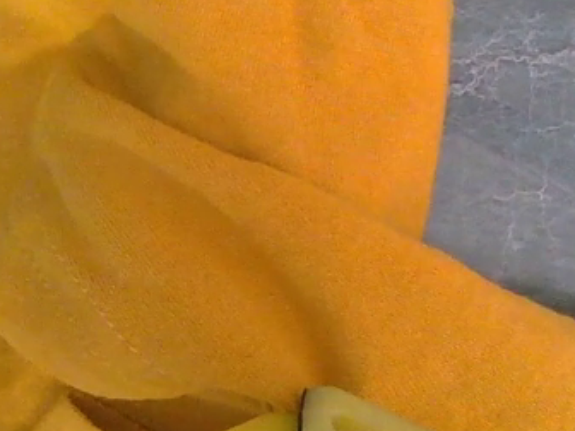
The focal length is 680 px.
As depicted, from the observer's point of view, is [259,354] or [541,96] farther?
[541,96]

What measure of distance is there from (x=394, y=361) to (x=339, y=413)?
0.07 meters

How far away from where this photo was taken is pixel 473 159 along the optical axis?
0.17m

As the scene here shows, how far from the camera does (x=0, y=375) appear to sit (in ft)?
0.49

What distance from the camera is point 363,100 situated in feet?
0.53

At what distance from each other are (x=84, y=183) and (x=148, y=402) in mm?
51

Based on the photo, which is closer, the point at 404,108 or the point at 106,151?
the point at 106,151

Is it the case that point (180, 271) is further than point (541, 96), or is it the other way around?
point (541, 96)

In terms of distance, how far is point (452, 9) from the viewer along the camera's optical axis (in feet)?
0.53

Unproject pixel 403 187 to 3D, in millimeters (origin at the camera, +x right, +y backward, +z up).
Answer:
(28, -163, 7)

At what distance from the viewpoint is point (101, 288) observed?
0.14 meters

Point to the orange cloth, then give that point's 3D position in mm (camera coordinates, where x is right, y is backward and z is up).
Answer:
(214, 214), at (-15, -143, 0)

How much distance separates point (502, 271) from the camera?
17.0cm

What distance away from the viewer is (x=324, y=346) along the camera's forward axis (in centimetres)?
14.5

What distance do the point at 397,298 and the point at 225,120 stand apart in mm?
56

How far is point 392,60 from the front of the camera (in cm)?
16.1

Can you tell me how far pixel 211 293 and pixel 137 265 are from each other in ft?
0.05

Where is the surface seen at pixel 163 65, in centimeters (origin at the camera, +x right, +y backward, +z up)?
(-2.8, -15.1, 3.4)
